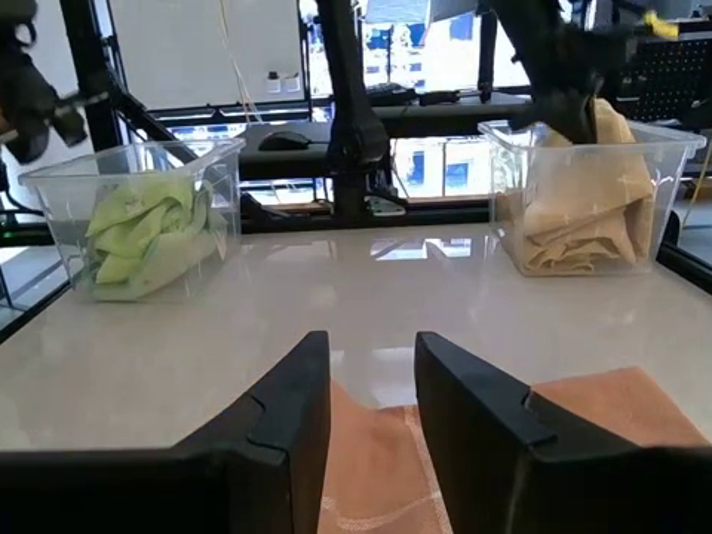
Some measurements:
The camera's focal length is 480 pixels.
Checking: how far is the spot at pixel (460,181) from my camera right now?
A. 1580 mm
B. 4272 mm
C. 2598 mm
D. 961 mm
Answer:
D
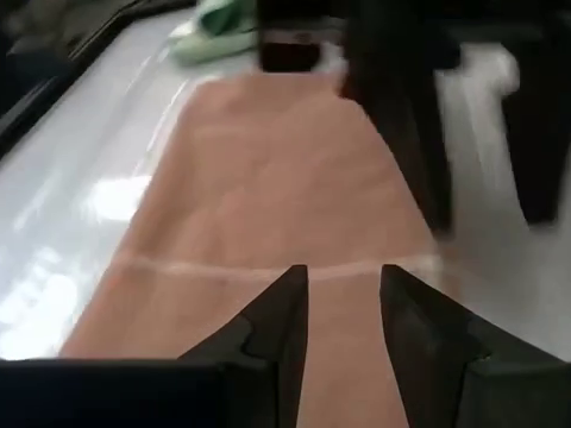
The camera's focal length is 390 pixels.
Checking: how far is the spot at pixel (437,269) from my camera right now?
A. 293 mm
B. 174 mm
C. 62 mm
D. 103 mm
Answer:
B
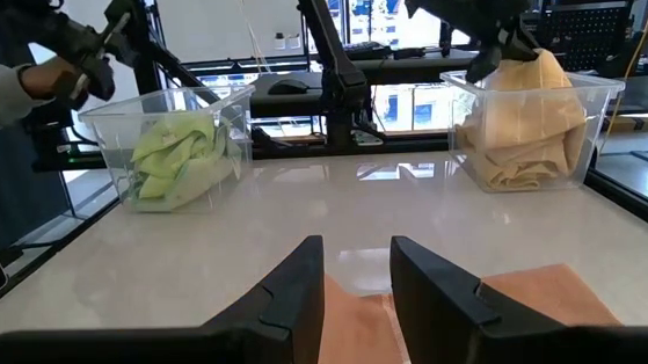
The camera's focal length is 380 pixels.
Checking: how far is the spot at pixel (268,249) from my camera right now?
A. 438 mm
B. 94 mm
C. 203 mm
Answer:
A
